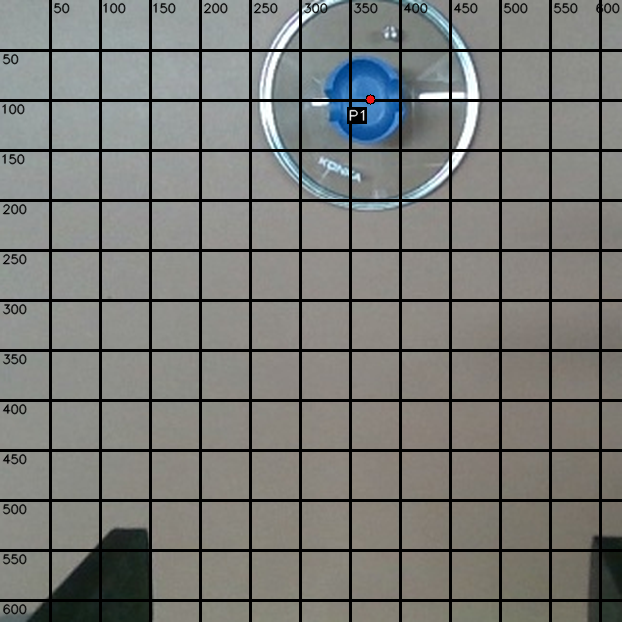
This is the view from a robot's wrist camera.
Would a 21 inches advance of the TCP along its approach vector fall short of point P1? no
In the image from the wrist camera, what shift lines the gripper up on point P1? left: 1.0 inches, up: 6.8 inches
